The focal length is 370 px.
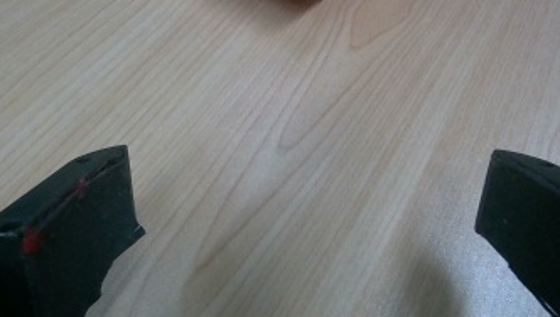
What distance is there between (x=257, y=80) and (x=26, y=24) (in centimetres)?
13.4

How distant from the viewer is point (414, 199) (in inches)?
4.79

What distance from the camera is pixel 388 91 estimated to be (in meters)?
0.145

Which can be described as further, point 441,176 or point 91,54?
point 91,54

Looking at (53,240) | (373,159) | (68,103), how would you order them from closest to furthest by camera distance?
(53,240) → (373,159) → (68,103)

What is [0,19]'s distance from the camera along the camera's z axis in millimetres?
191

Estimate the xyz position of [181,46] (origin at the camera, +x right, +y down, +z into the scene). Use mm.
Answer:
(-46, -52, 168)

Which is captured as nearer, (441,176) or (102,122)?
(441,176)

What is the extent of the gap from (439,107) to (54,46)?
17.9 centimetres

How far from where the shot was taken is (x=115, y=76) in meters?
0.162

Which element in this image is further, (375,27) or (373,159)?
(375,27)

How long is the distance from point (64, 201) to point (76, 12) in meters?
0.163

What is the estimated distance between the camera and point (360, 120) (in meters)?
0.139

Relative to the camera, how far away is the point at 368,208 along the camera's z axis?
121 millimetres

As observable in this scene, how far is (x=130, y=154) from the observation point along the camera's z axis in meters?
0.140

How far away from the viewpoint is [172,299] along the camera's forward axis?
0.112 meters

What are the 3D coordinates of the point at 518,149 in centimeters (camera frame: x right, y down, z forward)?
(8.3, -0.3, 12.8)

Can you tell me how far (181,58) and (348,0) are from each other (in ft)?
0.276

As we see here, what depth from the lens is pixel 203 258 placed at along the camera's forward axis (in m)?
0.117

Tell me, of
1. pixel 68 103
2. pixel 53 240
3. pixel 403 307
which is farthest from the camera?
pixel 68 103

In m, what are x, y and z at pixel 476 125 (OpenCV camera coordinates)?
(0.071, -0.012, 0.134)

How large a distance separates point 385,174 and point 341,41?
2.66 inches

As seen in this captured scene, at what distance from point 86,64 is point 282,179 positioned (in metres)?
0.111
